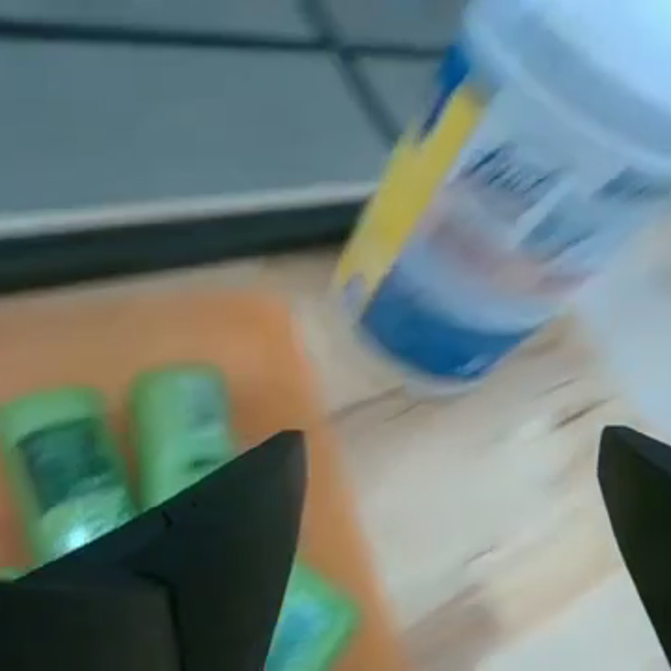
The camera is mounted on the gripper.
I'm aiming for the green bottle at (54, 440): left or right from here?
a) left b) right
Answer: a
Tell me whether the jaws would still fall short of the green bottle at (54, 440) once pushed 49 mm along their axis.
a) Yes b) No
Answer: a
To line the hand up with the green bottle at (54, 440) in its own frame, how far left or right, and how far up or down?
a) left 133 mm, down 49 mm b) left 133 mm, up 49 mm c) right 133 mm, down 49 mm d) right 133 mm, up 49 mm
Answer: a
